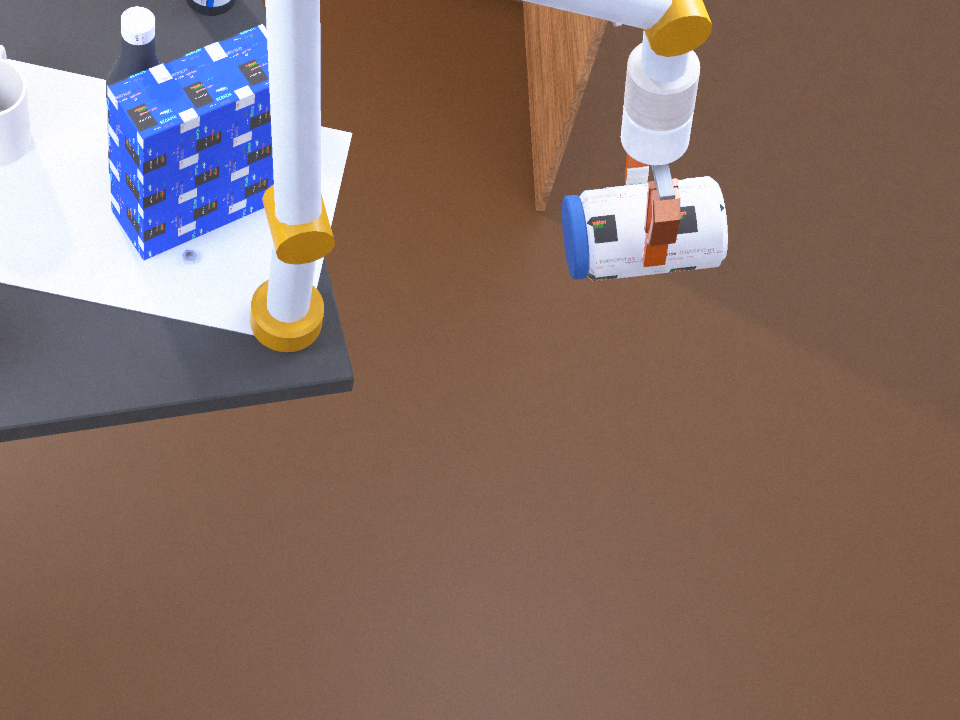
the box at (x=191, y=143) or the spot at (x=615, y=172) nearer camera ... The box at (x=191, y=143).
the spot at (x=349, y=199) or the spot at (x=267, y=293) nearer camera ... The spot at (x=267, y=293).
the jar at (x=621, y=234) camera range ... 175 centimeters.
depth at the spot at (x=710, y=216) ... 176 centimeters.
the spot at (x=153, y=181) depth from viewpoint ... 167 centimeters.
